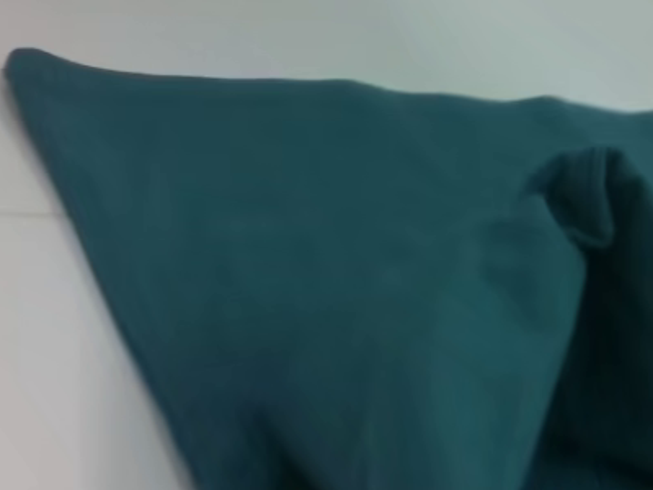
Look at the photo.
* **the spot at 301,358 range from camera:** 33 cm
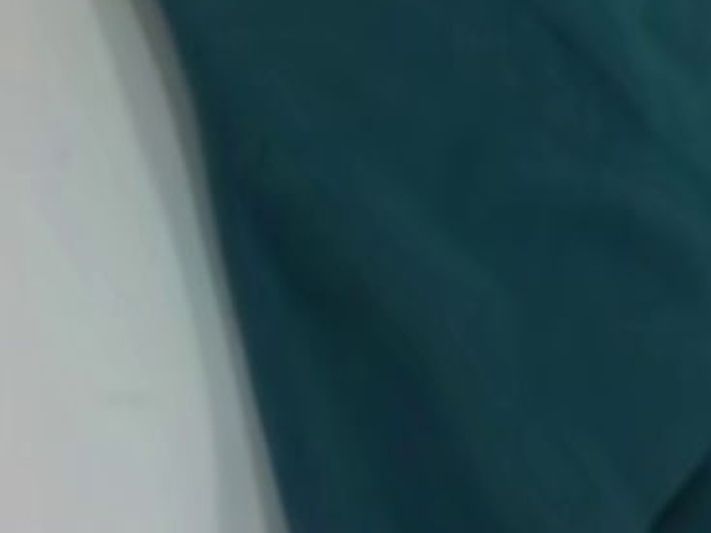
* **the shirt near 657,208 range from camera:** 26 cm
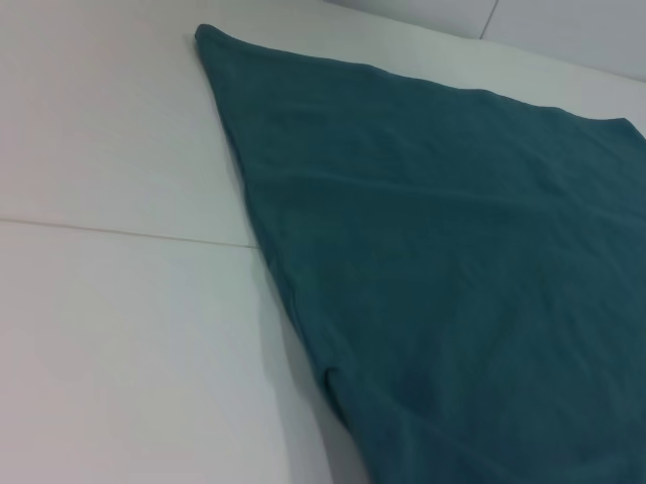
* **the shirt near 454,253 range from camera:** 38 cm
